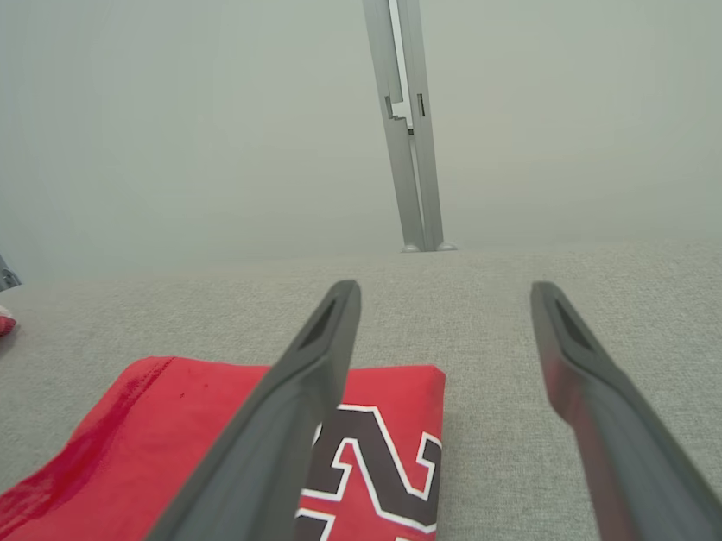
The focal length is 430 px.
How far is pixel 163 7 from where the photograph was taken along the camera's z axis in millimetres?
705

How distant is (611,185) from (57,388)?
28.99 inches

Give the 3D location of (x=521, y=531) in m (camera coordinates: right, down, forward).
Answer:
(0.074, 0.123, 0.192)

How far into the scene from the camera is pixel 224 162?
31.96 inches

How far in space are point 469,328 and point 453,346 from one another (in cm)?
2.5

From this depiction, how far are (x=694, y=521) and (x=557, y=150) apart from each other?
0.688 meters

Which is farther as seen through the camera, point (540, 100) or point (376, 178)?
point (376, 178)

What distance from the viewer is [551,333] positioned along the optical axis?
0.282ft

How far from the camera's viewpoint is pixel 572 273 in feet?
1.224

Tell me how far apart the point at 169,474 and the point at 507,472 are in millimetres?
174

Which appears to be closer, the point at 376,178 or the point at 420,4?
the point at 420,4

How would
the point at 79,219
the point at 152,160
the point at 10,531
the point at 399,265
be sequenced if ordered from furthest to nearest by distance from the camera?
the point at 79,219 > the point at 152,160 > the point at 399,265 > the point at 10,531

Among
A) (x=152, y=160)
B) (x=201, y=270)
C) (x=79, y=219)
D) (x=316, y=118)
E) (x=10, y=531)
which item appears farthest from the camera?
(x=79, y=219)

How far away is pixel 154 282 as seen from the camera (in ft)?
1.756

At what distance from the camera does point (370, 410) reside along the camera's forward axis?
22.0 cm

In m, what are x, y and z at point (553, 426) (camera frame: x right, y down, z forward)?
(0.109, 0.090, 0.232)

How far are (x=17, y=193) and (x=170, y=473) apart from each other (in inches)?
39.27

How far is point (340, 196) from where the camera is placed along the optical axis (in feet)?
2.572

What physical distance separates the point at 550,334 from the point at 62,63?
3.214 feet

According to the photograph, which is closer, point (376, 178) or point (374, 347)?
point (374, 347)

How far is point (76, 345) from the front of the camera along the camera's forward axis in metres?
0.423

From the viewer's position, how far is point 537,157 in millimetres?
655

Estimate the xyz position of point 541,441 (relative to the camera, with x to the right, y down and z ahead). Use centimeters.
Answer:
(10.0, 9.5, 22.7)
